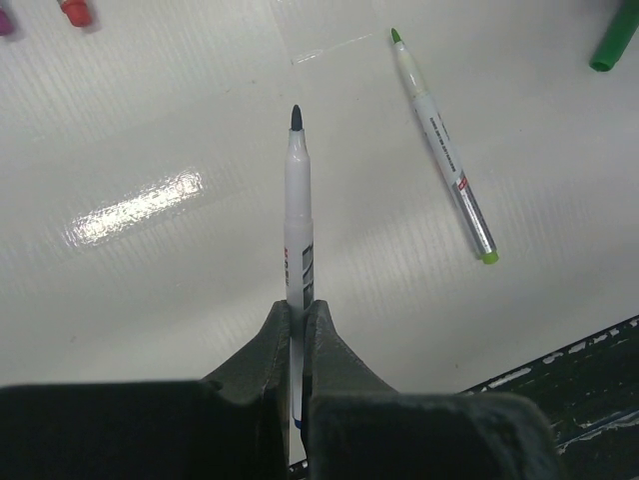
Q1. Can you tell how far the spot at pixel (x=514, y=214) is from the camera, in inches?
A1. 8.8 inches

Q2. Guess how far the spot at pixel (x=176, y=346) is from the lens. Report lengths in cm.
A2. 21.4 centimetres

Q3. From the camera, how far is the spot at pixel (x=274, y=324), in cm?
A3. 11.8 centimetres

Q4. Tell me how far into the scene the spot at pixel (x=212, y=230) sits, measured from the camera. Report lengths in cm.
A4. 20.4 centimetres

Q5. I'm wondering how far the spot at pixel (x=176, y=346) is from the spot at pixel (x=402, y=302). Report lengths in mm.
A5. 130 millimetres

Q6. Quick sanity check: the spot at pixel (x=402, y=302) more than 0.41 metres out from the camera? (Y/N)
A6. N

